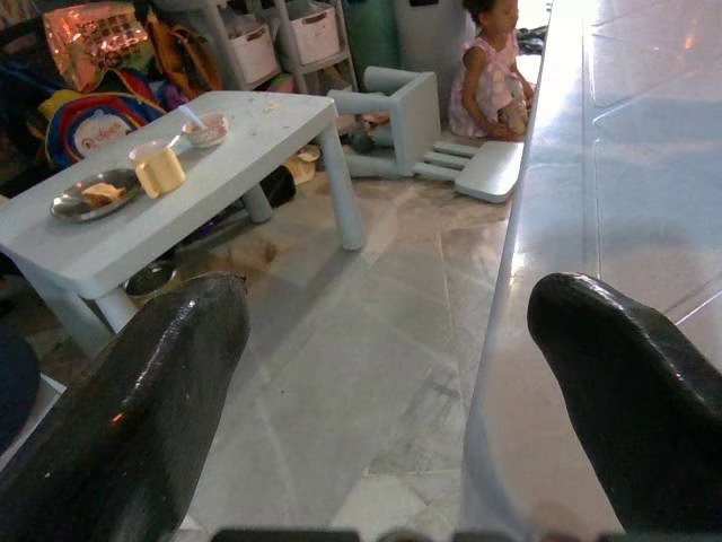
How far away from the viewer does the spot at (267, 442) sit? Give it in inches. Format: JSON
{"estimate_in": 37.8}

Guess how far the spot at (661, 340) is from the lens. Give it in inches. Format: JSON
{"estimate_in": 2.8}

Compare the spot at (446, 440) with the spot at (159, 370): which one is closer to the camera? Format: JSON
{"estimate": "spot at (159, 370)"}

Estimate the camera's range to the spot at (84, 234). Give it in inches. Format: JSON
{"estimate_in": 33.0}

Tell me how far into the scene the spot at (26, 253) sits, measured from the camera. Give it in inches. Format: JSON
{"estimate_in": 32.5}

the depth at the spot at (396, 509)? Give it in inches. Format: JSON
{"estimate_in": 32.5}

